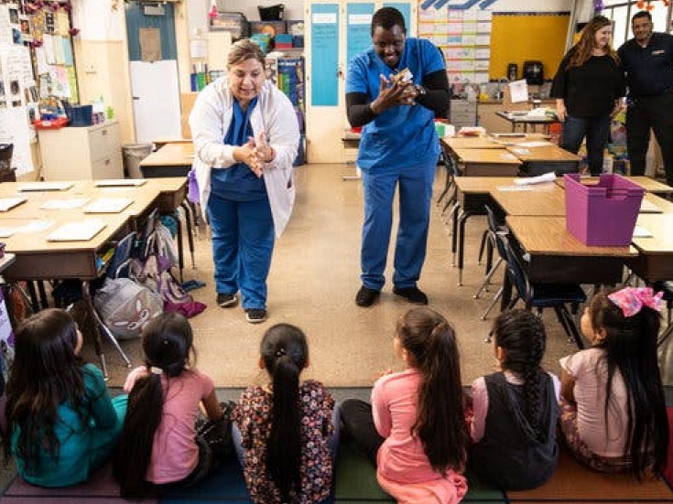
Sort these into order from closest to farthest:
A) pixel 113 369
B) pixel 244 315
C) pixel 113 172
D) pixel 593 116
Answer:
1. pixel 113 369
2. pixel 244 315
3. pixel 593 116
4. pixel 113 172

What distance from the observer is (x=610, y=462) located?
2247 mm

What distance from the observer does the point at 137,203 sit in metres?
3.57

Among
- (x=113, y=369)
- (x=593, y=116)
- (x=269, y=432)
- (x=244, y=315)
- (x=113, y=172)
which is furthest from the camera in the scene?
(x=113, y=172)

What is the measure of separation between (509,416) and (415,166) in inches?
71.4

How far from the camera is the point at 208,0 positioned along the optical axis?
8.79 meters

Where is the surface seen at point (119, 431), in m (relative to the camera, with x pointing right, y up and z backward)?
(-0.75, -0.62, -2.33)

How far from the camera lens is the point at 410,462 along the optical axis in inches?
80.7

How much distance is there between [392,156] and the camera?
3565mm

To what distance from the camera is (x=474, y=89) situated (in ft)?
31.2

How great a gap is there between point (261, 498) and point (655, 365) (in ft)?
4.25

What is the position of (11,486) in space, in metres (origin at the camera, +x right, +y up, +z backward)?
(-1.08, -0.78, -2.25)

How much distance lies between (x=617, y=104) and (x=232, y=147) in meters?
3.81

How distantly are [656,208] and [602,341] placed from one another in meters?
1.46

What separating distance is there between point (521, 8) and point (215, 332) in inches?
310

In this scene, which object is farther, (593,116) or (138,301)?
(593,116)

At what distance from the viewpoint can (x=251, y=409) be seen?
1.98 meters

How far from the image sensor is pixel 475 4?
952 centimetres

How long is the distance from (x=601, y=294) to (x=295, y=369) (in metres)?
1.05

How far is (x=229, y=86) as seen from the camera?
3.33 metres

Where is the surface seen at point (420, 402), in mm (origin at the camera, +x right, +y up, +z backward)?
(243, -436, -1962)

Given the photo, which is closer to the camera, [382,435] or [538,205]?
[382,435]

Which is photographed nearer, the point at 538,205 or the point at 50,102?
the point at 538,205
